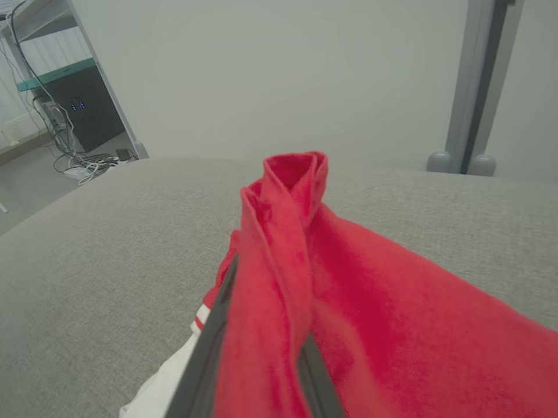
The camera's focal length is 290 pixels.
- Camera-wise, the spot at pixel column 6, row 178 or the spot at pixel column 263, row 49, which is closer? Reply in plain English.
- Looks like the spot at pixel column 263, row 49.
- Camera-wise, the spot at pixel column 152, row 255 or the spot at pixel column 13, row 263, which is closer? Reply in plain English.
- Looks like the spot at pixel column 152, row 255.
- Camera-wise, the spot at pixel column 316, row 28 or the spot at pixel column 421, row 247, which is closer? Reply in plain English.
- Looks like the spot at pixel column 421, row 247.
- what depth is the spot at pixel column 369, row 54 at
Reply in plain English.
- 56.0 centimetres from the camera.
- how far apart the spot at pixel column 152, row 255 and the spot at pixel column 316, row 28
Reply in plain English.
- It's about 53.0 centimetres.
